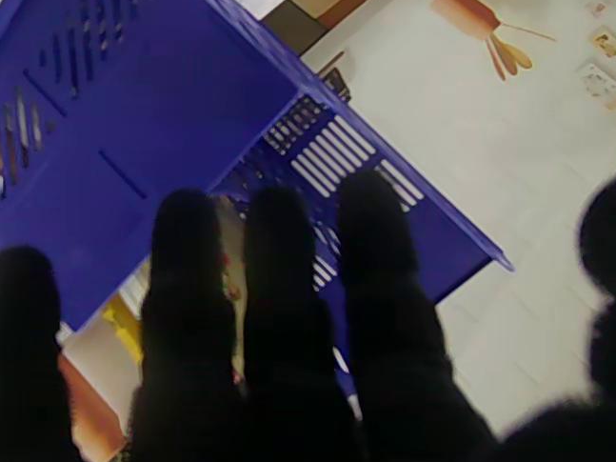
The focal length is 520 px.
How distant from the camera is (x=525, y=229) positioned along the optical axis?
642 mm

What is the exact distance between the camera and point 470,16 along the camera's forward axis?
66.5 centimetres

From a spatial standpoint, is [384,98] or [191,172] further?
[384,98]

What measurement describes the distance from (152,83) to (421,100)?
0.484 meters

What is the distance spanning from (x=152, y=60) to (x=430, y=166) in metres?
0.473

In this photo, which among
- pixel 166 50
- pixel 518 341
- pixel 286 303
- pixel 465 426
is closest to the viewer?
pixel 465 426

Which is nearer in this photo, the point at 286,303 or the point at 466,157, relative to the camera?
the point at 286,303

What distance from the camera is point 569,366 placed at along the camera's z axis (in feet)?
2.071

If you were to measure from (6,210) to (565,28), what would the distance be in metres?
0.681

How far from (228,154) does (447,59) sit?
0.513m

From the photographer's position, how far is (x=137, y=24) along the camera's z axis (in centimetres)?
20.9

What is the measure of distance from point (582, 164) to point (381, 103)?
0.804 ft

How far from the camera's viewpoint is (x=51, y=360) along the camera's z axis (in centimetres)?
10.1

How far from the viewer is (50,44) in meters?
0.215

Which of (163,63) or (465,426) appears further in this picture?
(163,63)

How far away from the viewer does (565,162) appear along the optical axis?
0.658 m

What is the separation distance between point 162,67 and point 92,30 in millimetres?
36

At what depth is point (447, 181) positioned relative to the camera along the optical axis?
0.637 meters

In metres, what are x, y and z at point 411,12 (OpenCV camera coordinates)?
(0.124, -0.269, 0.656)

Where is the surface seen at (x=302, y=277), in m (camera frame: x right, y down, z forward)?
(-0.002, 0.011, 0.121)

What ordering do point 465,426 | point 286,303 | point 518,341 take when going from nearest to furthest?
point 465,426 < point 286,303 < point 518,341

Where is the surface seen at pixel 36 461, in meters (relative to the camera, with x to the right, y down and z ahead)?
(-0.047, 0.040, 0.085)

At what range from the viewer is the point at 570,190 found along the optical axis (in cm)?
65.5
